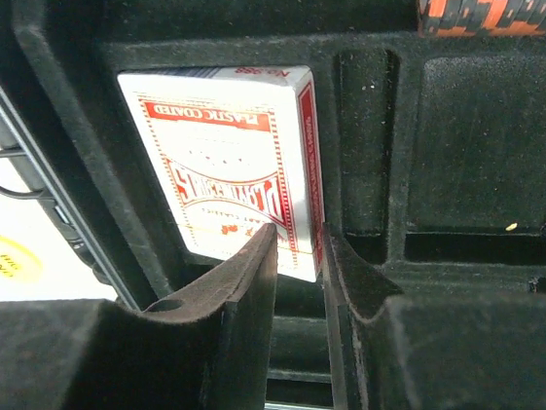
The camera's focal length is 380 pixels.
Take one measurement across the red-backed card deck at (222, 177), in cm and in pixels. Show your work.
Physical size ≈ 6.6 cm
Opposite edges: (158, 181), (320, 171)
Apparent size = sqrt((320 - 158)^2 + (181 - 171)^2) = 162 px
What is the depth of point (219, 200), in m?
0.15
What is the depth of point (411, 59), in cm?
11.4
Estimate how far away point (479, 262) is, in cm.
16.9
